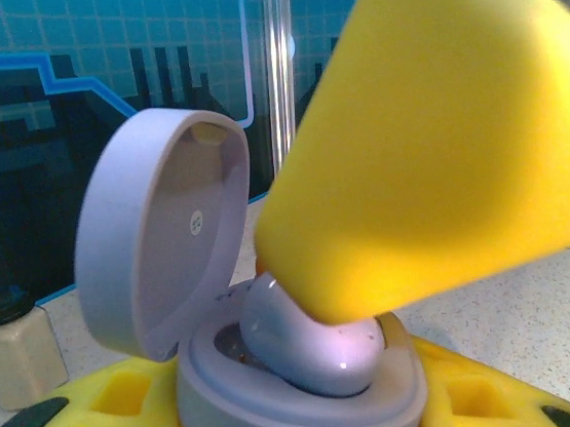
<question>Please identify which of the lilac charging case at (307, 410) and the spot at (495, 356) is nearest the camera.</question>
<answer>The lilac charging case at (307, 410).</answer>
<question>Roughly how far is the lilac charging case at (307, 410) from the spot at (195, 177) in the actual scene?</question>
<answer>1.8 inches.</answer>
<question>Could you estimate how far the spot at (64, 366) is from the camera?</question>
<answer>14.8 inches.</answer>
<question>Distance of the spot at (277, 152) from the lens?</question>
<answer>34.7 inches.</answer>
<question>Quick check: how far is the spot at (495, 356) from the spot at (500, 396)?</question>
<answer>14.8 inches.</answer>
<question>What's the range from the camera to the spot at (26, 40)?</question>
<answer>19.0 inches.</answer>
